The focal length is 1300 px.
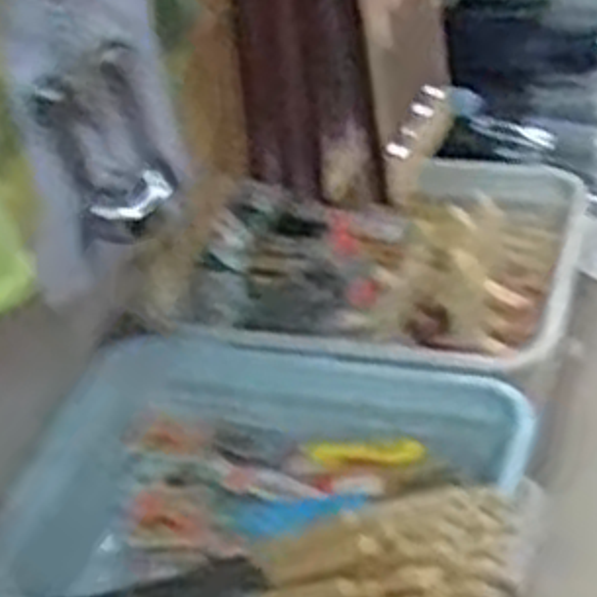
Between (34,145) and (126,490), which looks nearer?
(34,145)

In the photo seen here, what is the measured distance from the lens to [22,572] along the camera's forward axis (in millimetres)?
980

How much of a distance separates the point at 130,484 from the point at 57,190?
0.482 m

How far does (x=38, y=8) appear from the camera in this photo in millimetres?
522

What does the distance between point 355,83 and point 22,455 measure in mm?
428

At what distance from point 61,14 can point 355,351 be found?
1.665 ft

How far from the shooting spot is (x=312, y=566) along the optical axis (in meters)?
0.708

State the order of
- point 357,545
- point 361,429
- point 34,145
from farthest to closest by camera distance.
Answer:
point 361,429
point 357,545
point 34,145

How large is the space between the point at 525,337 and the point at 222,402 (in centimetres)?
23.8

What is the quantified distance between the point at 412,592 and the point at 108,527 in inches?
13.64

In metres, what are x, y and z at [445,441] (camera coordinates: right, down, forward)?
(0.110, 0.105, 0.980)

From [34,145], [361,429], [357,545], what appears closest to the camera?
[34,145]

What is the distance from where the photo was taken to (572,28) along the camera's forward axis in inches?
49.61

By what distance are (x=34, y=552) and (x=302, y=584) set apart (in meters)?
0.343

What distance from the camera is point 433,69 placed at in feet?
2.680

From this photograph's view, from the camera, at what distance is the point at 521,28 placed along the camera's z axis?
126.7cm

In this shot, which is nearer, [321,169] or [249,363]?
[321,169]

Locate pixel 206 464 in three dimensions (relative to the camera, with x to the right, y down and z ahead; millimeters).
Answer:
(-68, 123, 1004)

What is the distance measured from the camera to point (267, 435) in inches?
39.80

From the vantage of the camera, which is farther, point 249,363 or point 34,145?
point 249,363

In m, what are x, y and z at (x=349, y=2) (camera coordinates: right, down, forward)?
(0.027, -0.162, 0.698)

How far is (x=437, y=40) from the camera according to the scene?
82.0cm

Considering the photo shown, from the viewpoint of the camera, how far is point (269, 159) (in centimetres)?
78.7
